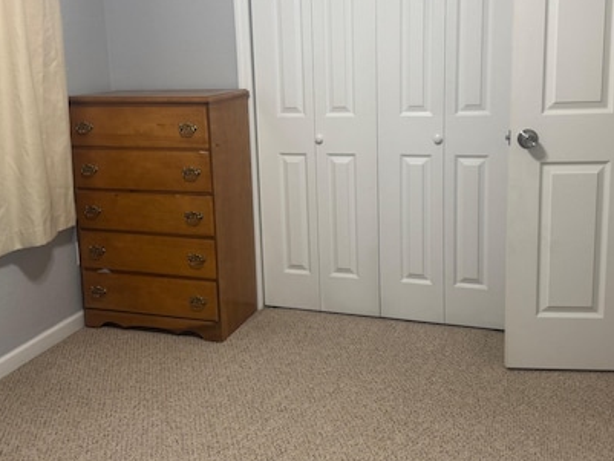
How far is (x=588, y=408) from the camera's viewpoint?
8.77 feet

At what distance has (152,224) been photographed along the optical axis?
3269mm

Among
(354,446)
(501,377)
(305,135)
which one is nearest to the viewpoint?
(354,446)

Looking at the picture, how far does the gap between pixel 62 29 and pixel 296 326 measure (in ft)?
5.38

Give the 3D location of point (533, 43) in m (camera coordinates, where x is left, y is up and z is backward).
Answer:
(-0.79, 0.65, -2.66)

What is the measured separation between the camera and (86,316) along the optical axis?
11.5 feet

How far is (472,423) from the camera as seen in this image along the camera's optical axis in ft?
8.53

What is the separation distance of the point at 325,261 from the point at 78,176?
1.19 metres

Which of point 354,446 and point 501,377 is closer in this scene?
point 354,446

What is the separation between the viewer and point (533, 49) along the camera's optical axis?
266 centimetres

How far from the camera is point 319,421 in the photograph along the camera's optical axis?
8.65 ft

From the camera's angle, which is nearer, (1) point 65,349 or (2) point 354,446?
(2) point 354,446

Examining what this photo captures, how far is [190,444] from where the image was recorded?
8.21 feet

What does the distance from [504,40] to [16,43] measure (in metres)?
1.92

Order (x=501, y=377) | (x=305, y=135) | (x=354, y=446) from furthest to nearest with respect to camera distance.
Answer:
(x=305, y=135)
(x=501, y=377)
(x=354, y=446)

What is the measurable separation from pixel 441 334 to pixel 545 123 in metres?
1.08

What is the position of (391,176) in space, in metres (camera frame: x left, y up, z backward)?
(-0.37, 0.24, -3.39)

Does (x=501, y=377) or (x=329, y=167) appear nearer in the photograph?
(x=501, y=377)

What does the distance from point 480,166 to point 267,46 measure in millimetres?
1077

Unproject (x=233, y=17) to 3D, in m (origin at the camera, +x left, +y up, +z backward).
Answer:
(0.33, 0.96, -3.39)

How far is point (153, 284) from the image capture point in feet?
11.0

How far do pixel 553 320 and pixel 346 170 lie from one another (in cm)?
110

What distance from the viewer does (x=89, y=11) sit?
3.45 metres
